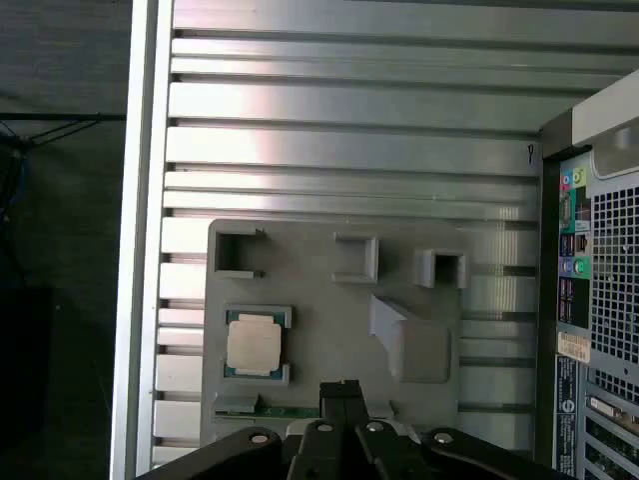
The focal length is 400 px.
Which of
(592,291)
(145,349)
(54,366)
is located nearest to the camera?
(592,291)

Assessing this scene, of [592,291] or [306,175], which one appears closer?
[592,291]

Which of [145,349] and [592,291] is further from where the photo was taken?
[145,349]

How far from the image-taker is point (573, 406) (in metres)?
0.323

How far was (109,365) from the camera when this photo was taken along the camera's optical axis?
1.177 meters

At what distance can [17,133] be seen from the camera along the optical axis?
1.131 m

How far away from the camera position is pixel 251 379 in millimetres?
324

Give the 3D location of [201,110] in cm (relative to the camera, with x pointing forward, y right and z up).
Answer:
(34.9, -10.3, 11.8)

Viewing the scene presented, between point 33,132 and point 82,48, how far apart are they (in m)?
0.314

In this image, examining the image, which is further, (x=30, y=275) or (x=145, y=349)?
(x=30, y=275)

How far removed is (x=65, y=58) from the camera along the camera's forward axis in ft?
4.032

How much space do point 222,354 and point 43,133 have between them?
1134 millimetres

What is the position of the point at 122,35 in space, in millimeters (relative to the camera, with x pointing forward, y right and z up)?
(1228, -612, 653)

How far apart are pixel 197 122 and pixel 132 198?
88 millimetres

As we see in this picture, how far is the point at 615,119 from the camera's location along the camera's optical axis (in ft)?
0.816

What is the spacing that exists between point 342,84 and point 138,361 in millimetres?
304

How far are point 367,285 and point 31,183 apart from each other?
129.5cm

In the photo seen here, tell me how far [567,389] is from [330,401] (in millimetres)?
280

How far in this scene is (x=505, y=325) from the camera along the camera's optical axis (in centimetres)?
34.3

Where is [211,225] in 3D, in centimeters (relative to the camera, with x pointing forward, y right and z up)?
(34.1, -9.1, 1.6)

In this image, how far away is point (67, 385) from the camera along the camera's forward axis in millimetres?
1175

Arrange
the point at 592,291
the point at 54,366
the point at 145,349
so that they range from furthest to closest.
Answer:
the point at 54,366 → the point at 145,349 → the point at 592,291

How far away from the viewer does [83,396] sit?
117.4cm
